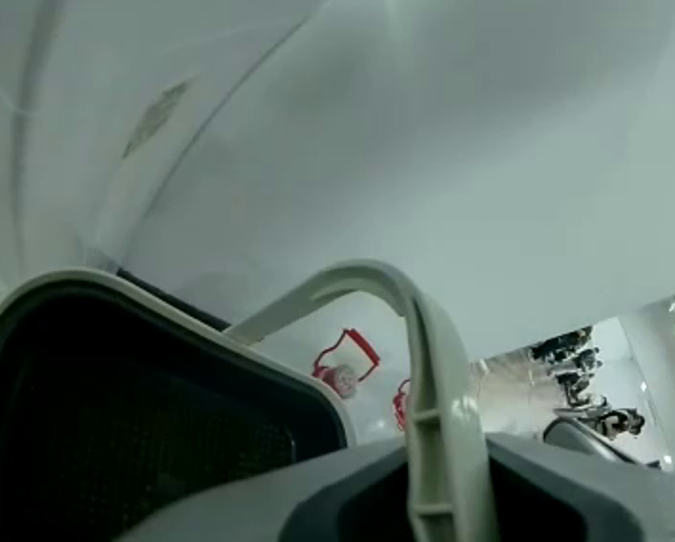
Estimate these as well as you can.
Work out which of pixel column 668, row 292 and pixel column 338, row 81 is closer to the camera.
Answer: Pixel column 338, row 81
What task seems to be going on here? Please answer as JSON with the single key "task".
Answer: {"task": "reaching for or holding a container by its pale handle"}
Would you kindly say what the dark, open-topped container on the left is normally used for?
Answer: It is normally used for holding or carrying things.
Say which is nearer to the lens: pixel column 321, row 195 or pixel column 614, row 373.
Answer: Pixel column 321, row 195
Tell me which of the handle at column 433, row 430 and pixel column 616, row 119 is more distant from the lens.
Answer: Pixel column 616, row 119
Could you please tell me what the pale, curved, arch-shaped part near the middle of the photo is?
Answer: A handle
the depth at pixel column 368, row 60? (in centimeters)
Answer: 28.6 cm
